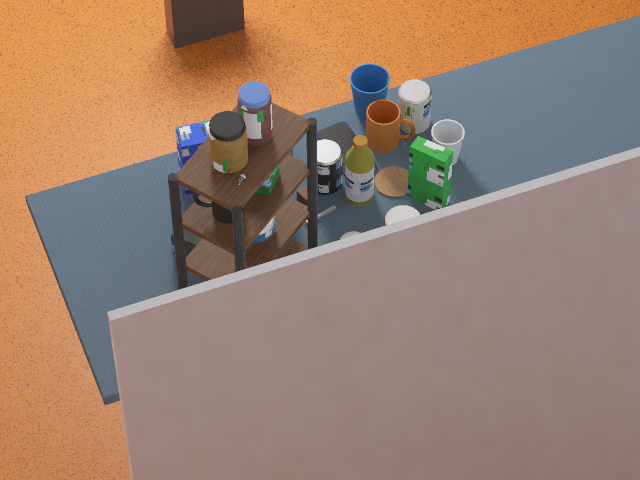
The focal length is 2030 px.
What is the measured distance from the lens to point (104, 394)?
4156 mm

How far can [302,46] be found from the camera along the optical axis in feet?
19.071

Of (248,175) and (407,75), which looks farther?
(407,75)

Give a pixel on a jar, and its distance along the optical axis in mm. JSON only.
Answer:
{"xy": [256, 112], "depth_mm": 3916}

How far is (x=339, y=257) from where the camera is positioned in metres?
3.662

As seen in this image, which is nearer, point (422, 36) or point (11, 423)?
point (11, 423)

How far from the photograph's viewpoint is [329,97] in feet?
18.676

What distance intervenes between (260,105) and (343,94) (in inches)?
71.15

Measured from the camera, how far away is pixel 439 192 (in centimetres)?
439.9

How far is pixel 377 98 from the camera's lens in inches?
178.80

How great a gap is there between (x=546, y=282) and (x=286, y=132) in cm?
59.2

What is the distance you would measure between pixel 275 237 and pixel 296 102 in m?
1.517

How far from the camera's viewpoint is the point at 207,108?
18.596 feet

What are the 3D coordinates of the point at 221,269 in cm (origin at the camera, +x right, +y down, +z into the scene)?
(-20.2, 6.0, 416.1)

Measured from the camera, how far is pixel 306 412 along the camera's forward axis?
402.0cm

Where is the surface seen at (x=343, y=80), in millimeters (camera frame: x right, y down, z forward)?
(66, -450, 5732)

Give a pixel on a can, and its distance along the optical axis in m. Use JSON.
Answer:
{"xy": [328, 167], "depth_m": 4.399}

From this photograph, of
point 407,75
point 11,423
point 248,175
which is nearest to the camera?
point 248,175

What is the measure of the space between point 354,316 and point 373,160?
2.065ft
